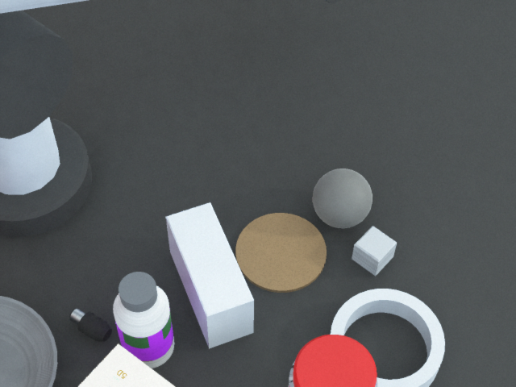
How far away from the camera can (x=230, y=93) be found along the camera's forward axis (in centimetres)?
100.0

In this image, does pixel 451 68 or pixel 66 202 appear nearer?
pixel 66 202

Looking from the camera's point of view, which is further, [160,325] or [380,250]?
[380,250]

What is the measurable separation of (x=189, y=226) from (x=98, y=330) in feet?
0.392

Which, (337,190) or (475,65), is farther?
(475,65)

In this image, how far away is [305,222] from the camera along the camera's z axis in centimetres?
90.3

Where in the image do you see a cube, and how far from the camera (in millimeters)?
[373,251], 856 millimeters

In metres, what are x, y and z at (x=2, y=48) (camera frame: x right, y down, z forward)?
(-0.197, -0.111, 0.720)

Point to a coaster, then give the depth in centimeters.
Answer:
[280, 252], 88.3 centimeters

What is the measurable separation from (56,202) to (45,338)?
5.26 inches

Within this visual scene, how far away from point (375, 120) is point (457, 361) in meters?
0.278

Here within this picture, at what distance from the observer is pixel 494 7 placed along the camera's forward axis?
107.9cm

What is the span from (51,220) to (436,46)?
46.5 centimetres

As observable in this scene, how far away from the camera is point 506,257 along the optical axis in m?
0.887

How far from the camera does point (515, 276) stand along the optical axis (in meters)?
0.875

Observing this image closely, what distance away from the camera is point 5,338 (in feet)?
2.716

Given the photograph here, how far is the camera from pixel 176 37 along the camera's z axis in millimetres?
1046

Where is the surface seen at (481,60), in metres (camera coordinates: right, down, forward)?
(0.246, -0.146, 1.031)

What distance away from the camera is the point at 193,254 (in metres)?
0.812
